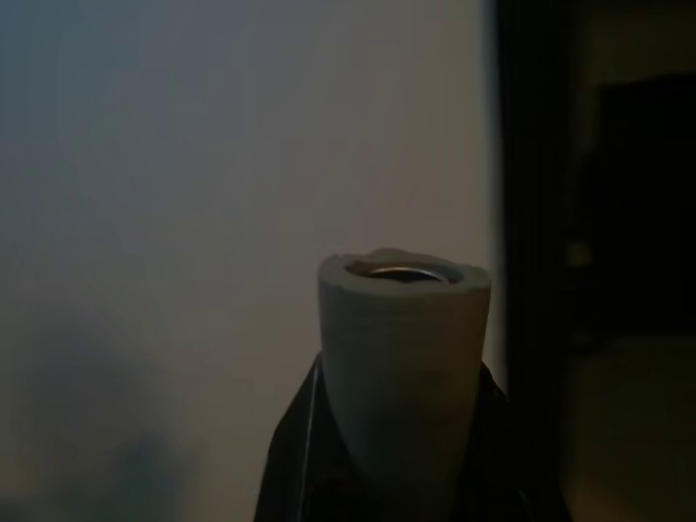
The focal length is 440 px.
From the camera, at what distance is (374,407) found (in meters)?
0.06

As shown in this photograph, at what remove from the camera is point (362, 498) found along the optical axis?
0.06 metres

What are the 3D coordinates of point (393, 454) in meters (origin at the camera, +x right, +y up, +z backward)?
(0.007, -0.028, -0.063)

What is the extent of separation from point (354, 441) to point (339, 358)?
12mm

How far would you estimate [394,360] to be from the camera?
62 mm

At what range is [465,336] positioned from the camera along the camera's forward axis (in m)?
0.06

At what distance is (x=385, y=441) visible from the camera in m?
0.06

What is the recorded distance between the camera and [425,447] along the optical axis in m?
0.06

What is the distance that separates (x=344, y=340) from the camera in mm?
65

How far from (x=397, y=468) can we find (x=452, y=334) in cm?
2.1

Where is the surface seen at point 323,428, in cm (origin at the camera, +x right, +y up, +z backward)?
(-0.3, -2.4, -6.3)

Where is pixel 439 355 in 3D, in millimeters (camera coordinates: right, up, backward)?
(13, -13, -62)

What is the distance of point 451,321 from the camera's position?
63 mm

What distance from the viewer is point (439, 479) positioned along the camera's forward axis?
0.06 m
